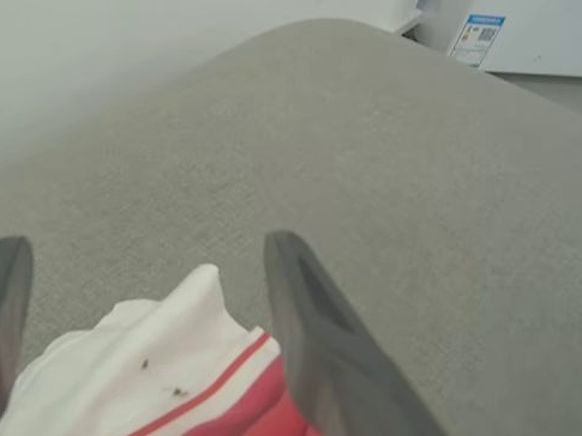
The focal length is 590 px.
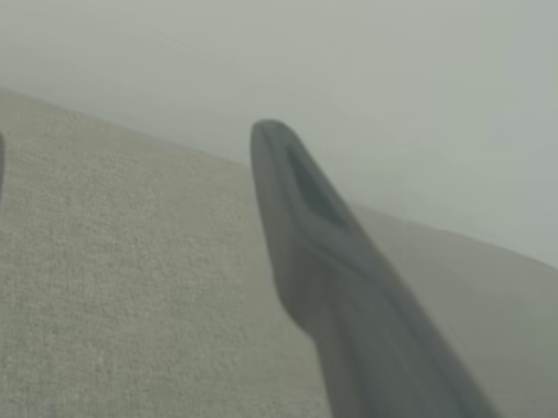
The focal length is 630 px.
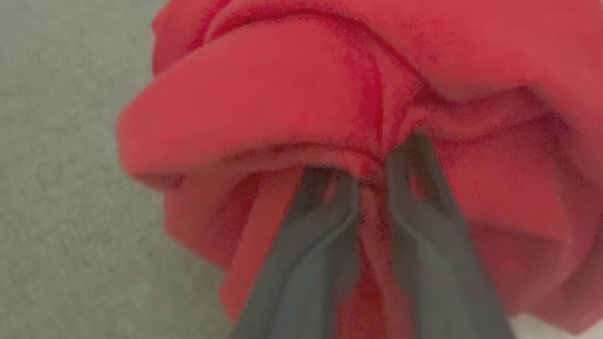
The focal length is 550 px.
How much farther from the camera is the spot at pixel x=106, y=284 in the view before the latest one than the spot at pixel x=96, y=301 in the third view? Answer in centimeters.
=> 12.1 centimeters.
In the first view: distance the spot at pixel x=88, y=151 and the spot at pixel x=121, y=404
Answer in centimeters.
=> Roughly 21.5 centimeters.
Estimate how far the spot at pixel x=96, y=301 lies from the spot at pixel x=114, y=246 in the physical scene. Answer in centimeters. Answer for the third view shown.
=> Roughly 1.9 centimeters.
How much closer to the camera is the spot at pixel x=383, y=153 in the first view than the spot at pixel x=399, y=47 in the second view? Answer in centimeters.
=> 25.6 centimeters.
